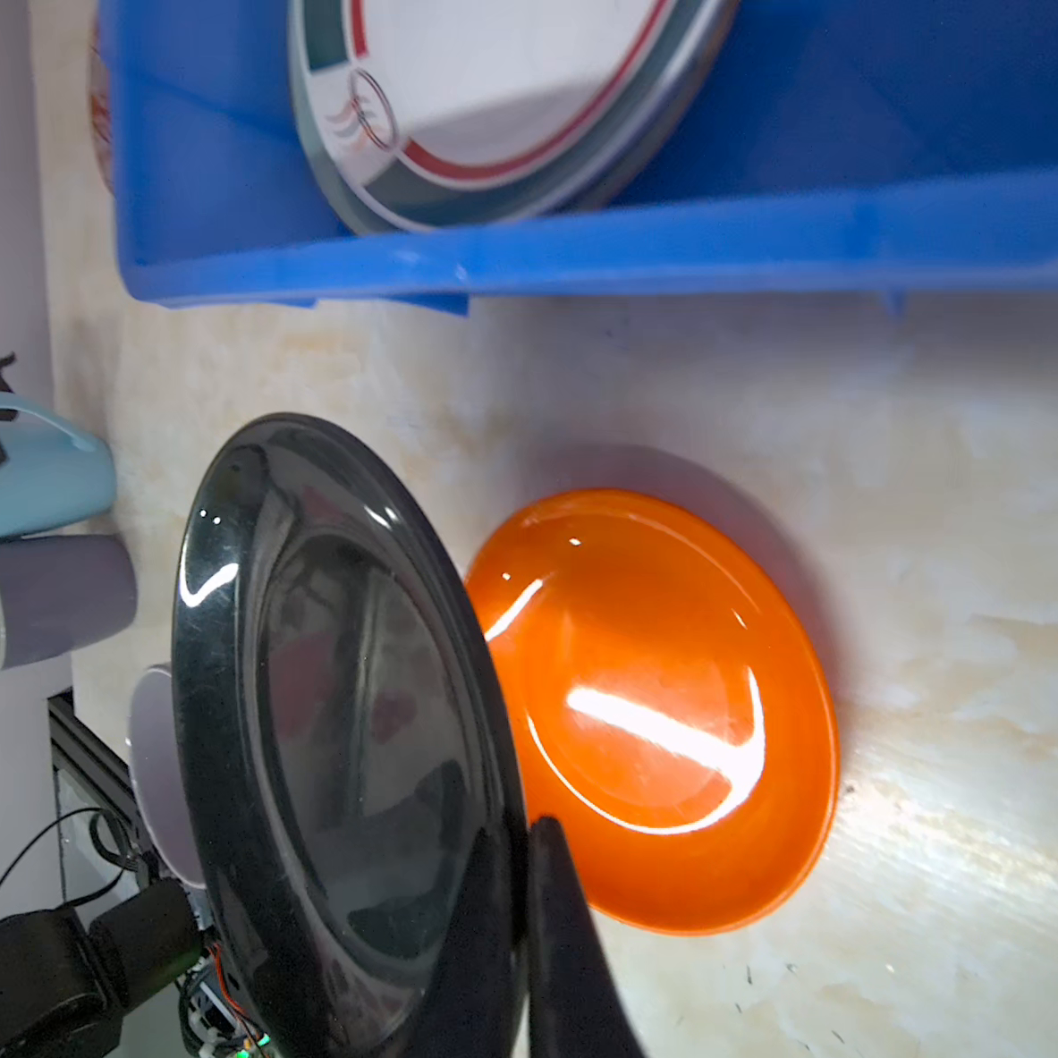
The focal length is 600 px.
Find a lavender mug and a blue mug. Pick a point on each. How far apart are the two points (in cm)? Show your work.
Lavender mug: at (51, 590), depth: about 43.4 cm
Blue mug: at (45, 489), depth: about 43.8 cm
Gap across the image: about 6.9 cm
Depth gap = 43.8 - 43.4 = 0.4 cm
Distance = sqrt(gap across the image^2 + depth gap^2) = sqrt(6.9^2 + 0.4^2) = 6.9 cm
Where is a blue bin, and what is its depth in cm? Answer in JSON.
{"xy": [903, 143], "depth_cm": 16.1}
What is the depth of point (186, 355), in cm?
39.7
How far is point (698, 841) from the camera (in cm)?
21.7
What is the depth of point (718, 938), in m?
0.23
